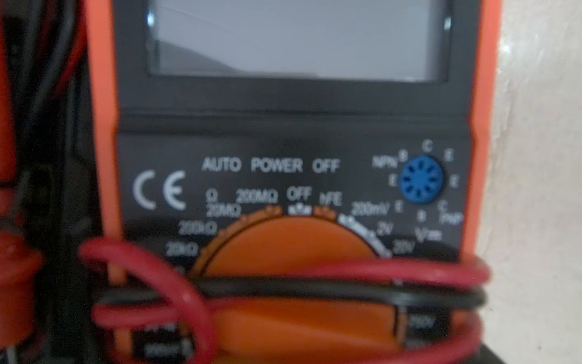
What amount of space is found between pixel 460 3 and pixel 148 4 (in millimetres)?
55

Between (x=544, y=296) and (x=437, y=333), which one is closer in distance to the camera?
(x=437, y=333)

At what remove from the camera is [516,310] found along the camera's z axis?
10.4cm

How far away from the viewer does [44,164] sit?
0.214ft

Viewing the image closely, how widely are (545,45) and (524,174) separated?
42mm

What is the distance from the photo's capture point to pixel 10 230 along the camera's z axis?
5.6 cm

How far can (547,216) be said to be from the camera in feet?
0.324

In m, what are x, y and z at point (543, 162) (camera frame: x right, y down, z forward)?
(0.089, -0.007, 0.096)

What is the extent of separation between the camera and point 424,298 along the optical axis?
4.9 centimetres

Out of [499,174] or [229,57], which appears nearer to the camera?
[229,57]

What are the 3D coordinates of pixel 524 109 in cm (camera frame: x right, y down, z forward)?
(8.1, -2.4, 9.3)

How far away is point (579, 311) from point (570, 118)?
67 mm

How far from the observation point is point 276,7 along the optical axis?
0.047 metres

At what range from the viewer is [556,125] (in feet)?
0.308

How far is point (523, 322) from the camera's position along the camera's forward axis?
0.105 meters

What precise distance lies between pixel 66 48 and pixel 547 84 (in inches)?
5.61

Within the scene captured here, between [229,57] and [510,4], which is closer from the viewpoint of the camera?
[229,57]

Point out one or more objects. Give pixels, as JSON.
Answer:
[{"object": "orange multimeter", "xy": [294, 107]}]
